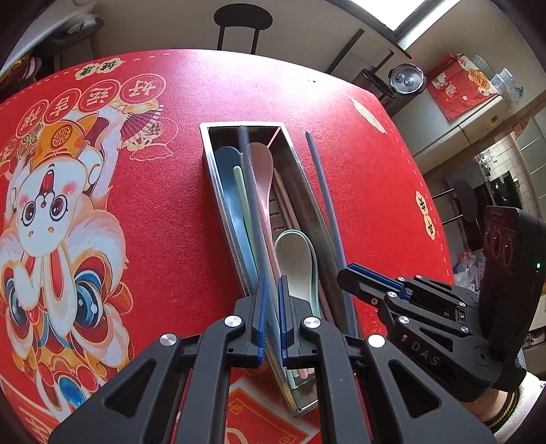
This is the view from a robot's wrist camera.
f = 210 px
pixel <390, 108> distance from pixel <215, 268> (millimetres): 2017
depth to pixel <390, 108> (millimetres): 1443
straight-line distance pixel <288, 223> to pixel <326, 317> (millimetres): 108
